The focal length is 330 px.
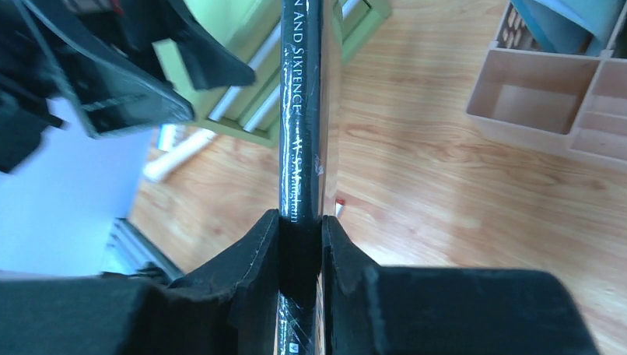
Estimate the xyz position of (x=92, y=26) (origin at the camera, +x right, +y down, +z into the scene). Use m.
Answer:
(-0.173, -0.118, 0.261)

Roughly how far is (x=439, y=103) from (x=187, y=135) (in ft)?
1.71

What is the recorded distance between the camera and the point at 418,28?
17.21 inches

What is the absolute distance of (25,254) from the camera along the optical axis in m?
0.76

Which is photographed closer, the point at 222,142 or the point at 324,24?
the point at 324,24

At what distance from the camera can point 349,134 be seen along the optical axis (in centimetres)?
47.8

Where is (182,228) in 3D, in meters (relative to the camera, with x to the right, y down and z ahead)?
(-0.274, 0.106, 0.697)

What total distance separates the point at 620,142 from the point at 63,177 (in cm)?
96.2

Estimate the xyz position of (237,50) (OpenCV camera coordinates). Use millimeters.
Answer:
(-89, -148, 390)

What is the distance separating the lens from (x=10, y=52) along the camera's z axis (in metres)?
0.27

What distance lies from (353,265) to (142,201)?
2.776 feet

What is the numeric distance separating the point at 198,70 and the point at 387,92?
24.8 cm

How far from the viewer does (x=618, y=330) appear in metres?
0.28

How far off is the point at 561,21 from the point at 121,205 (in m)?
0.95

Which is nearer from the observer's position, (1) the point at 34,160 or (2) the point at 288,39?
(2) the point at 288,39

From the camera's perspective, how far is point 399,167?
1.399 feet

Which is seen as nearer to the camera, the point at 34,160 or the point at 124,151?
the point at 34,160

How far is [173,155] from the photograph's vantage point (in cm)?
69.5

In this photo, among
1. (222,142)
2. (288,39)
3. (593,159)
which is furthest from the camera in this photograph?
(222,142)

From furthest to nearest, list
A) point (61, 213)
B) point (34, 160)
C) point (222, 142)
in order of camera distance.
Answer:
point (61, 213)
point (34, 160)
point (222, 142)

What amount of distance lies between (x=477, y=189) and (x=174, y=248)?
1.960ft

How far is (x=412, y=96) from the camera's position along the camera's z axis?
0.43 meters

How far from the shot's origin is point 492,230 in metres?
0.35
